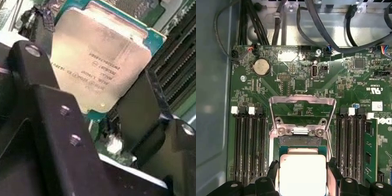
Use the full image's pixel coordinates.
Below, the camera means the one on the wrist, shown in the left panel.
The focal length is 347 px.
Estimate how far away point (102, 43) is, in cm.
14.4
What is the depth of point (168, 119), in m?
0.13
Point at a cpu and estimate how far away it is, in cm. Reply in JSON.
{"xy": [103, 60], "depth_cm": 14.9}
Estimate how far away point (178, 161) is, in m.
0.10
